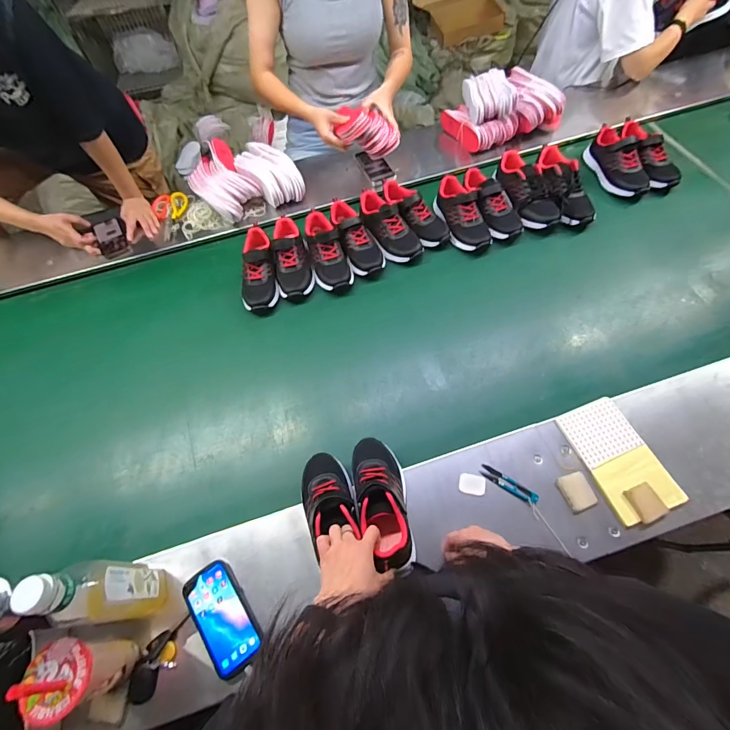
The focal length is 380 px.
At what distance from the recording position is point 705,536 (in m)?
1.183

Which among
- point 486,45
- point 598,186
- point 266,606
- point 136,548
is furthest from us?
point 486,45

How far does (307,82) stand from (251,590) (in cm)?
126.9

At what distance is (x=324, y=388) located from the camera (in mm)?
833

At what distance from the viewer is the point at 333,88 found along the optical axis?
3.507ft

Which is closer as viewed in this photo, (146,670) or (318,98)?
(146,670)

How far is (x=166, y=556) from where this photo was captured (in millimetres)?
687

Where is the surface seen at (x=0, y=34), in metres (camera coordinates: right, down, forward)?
(-0.657, -0.597, 0.690)

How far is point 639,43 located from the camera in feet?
3.725

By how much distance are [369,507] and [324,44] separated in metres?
1.140

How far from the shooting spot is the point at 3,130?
2.712 feet

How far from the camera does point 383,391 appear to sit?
82.6 centimetres

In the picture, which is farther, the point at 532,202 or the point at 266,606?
the point at 532,202

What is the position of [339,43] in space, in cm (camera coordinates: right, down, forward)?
(-6.7, -83.7, 99.5)

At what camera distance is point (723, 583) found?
1140mm

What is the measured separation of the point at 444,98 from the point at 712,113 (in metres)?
1.382

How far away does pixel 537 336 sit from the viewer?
84.9 centimetres

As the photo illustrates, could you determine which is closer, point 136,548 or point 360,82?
point 136,548

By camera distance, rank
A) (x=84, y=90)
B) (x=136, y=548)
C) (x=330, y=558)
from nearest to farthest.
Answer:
(x=330, y=558) → (x=136, y=548) → (x=84, y=90)

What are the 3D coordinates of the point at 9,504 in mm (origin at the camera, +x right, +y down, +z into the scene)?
(-730, 286, 785)

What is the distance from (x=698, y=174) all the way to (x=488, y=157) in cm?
54.0

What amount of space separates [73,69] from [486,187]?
3.091ft

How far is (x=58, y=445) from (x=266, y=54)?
1.111 metres
